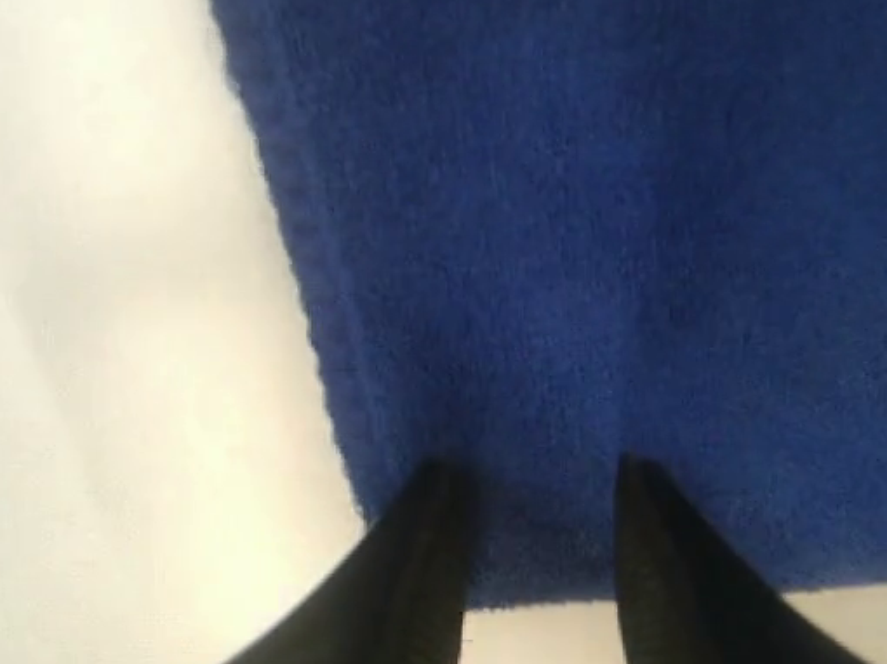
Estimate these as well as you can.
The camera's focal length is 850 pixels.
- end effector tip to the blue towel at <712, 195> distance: 5.1 cm.
